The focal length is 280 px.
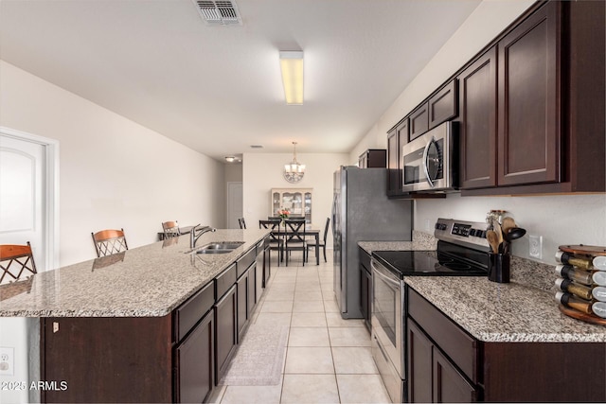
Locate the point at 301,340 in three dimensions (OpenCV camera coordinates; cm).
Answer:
(-1, 131, 264)

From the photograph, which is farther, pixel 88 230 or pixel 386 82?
pixel 88 230

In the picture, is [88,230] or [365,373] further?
[88,230]

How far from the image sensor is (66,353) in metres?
1.19

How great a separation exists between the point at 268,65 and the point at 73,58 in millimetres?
1771

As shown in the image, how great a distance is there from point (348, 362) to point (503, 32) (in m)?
2.37

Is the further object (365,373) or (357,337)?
(357,337)

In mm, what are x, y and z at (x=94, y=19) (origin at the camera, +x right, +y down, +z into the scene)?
(-1505, -1317, 2008)

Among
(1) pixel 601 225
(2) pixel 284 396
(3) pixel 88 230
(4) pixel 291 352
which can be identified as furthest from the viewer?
(3) pixel 88 230

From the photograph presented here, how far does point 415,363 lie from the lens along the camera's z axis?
150cm

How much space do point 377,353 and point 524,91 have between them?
76.8 inches

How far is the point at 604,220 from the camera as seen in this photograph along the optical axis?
1.12 metres

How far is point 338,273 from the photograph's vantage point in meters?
3.38

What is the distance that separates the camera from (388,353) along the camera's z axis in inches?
74.1

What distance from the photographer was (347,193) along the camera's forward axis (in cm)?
311

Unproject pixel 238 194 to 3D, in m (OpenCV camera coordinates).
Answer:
(-2.30, -0.27, 9.87)

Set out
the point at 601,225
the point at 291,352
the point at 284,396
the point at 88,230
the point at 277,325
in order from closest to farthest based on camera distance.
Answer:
the point at 601,225
the point at 284,396
the point at 291,352
the point at 277,325
the point at 88,230

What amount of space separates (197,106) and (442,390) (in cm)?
396

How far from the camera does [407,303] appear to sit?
1.62 m

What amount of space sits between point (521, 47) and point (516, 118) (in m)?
0.29

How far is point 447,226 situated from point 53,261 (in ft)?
13.5

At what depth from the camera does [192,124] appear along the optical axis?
4.76 m

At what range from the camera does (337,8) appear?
6.29ft
